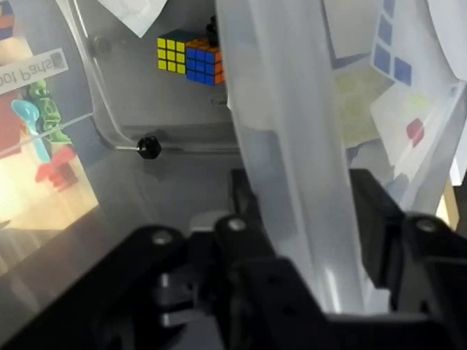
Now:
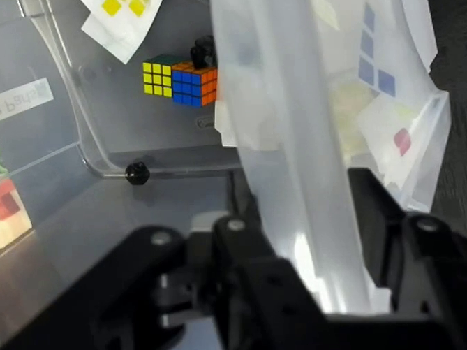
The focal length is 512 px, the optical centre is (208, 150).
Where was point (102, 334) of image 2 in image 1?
on the gripper
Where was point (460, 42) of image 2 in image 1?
out of view
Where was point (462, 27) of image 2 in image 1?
out of view
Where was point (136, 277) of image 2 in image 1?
on the gripper
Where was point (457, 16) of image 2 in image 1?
out of view
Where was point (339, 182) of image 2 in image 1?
moved
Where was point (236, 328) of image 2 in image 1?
on the gripper
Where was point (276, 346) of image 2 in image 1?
on the gripper
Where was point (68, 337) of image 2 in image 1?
on the gripper
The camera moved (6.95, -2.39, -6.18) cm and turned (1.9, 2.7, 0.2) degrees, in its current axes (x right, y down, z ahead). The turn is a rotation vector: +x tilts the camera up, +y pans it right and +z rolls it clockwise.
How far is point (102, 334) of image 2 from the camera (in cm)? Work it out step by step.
Same point in image 1: it moves with the camera, so can't triangulate
Estimated depth: about 9.0 cm
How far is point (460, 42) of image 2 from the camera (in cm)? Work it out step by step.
Same point in image 1: out of view, so can't triangulate
Estimated depth: about 120.7 cm
